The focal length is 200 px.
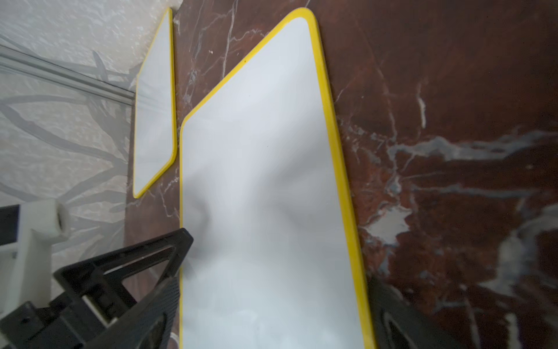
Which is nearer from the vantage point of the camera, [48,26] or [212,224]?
[212,224]

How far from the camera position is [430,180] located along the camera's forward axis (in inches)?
3.42

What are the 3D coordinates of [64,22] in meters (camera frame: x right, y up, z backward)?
(-0.404, 0.277, -0.379)

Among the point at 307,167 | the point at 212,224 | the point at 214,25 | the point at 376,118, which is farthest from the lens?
the point at 214,25

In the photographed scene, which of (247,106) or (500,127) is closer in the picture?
(500,127)

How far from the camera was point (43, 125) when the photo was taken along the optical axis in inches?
17.43

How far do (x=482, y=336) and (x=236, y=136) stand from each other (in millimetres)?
181

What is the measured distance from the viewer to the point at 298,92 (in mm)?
138

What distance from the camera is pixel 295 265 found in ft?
0.421

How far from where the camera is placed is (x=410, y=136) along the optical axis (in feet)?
0.306

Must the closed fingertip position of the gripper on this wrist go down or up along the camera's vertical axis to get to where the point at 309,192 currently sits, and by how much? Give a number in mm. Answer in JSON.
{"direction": "up", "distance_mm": 41}

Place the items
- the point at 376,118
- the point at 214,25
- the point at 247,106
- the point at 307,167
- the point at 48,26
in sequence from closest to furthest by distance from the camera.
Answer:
the point at 376,118 → the point at 307,167 → the point at 247,106 → the point at 214,25 → the point at 48,26

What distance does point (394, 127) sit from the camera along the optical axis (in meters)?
0.098

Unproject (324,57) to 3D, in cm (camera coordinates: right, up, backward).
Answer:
(3.4, 7.3, -13.0)

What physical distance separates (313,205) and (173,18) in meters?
0.452

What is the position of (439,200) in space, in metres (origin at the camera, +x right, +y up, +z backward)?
(0.072, -0.010, -0.084)

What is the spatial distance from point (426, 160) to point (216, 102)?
0.639 feet

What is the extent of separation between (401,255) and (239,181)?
126 millimetres

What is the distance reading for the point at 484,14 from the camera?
0.263 feet

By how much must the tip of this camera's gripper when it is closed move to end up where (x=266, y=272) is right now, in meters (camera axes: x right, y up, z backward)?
(-0.005, -0.016, -0.049)

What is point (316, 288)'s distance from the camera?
0.387 ft

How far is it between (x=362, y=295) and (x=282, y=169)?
0.083 m

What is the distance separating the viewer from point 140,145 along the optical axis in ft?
1.348

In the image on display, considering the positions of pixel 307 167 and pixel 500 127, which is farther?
pixel 307 167

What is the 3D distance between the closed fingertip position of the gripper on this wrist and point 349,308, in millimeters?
44

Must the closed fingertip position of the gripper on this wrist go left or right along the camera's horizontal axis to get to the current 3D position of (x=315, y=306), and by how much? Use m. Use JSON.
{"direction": "right", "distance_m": 0.025}

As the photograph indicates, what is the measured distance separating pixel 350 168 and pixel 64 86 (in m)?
0.692
